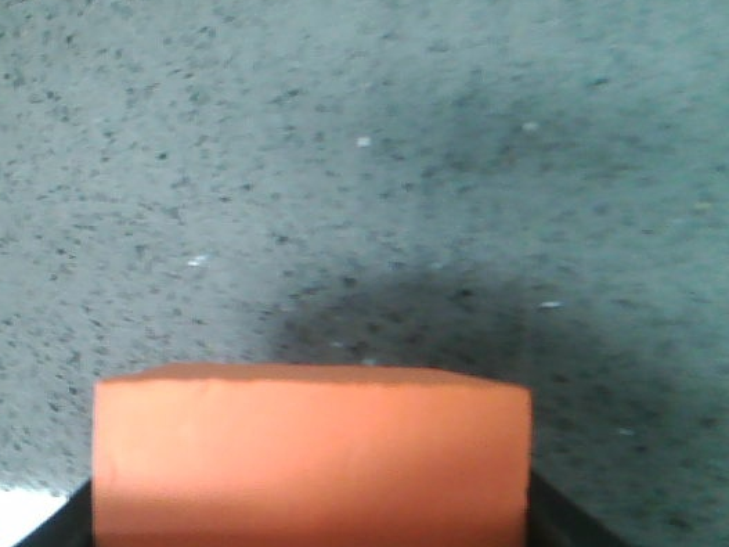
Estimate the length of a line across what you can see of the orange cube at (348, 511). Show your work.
Actual size: about 5.3 cm
Edges: (93, 511), (524, 511)
Size in pixels = 524 - 93 = 431 px
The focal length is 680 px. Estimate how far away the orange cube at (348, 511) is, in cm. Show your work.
Depth = focal length * actual size / size in pixels = 680 * 5.3 / 431 = 8.4 cm
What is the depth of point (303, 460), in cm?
8.3
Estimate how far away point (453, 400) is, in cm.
8.5
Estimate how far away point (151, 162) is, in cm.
20.1
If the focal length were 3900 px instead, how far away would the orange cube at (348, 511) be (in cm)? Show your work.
Depth = focal length * actual size / size in pixels = 3900 * 5.3 / 431 = 48.0 cm
